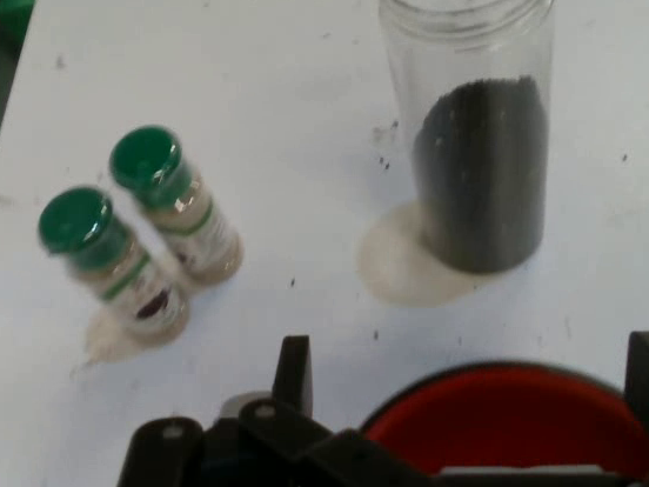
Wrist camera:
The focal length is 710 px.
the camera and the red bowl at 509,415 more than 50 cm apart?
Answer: no
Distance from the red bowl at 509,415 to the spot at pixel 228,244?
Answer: 18.8 cm
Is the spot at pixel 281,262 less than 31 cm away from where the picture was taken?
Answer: no
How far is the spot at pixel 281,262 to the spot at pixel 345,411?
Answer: 10.1 cm
